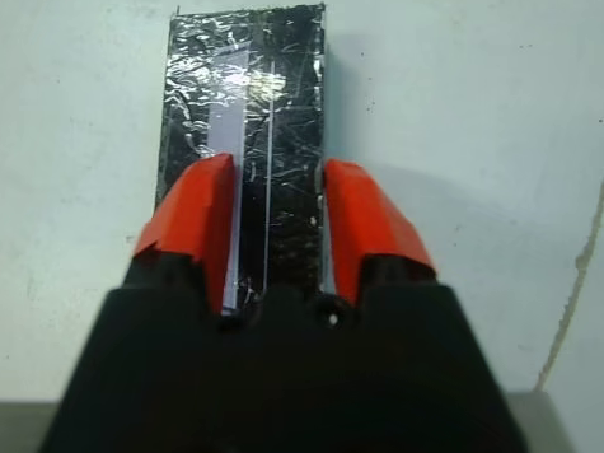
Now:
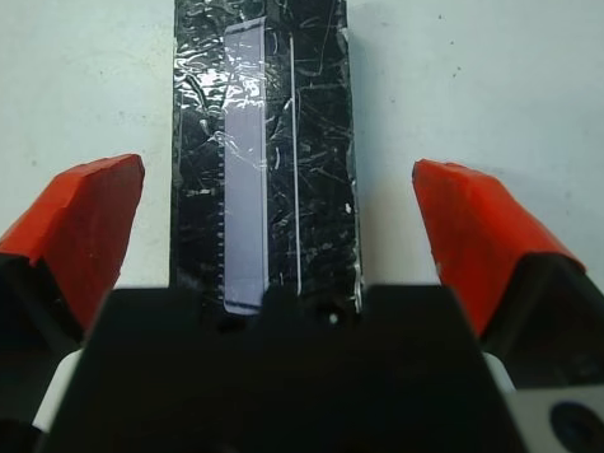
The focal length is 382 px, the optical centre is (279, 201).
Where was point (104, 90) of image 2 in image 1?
[61, 99]
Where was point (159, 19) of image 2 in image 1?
[115, 37]
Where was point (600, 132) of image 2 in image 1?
[502, 169]
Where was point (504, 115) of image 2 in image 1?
[414, 146]
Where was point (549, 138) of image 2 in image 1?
[453, 171]
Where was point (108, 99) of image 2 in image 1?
[63, 107]
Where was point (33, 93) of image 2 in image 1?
out of view
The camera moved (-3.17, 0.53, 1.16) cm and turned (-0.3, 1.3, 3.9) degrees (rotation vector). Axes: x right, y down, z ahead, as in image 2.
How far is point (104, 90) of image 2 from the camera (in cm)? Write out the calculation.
In image 1: (61, 99)
Lens distortion: small
Without the rotation = (61, 99) rotated by (0.3, -1.3, -3.9) degrees = (42, 111)
Shift in x = 42 - 104 = -62 px
Pixels from centre = 42 - 279 = -237 px
Depth = (focal length × move right - pixels from centre × move ahead) / shift = (382 × (-3.17) - (-237) × 1.16) / (-62) = (-1210.94 - (-274.92)) / (-62) = -936.02 / (-62) = 15.1 cm
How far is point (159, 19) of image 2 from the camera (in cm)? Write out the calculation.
In image 1: (115, 37)
Lens distortion: small
Without the rotation = (115, 37) rotated by (0.3, -1.3, -3.9) degrees = (93, 45)
Shift in x = 93 - 159 = -66 px
Pixels from centre = 93 - 279 = -186 px
Depth = (focal length × move right - pixels from centre × move ahead) / shift = (382 × (-3.17) - (-186) × 1.16) / (-66) = (-1210.94 - (-215.76)) / (-66) = -995.18 / (-66) = 15.1 cm
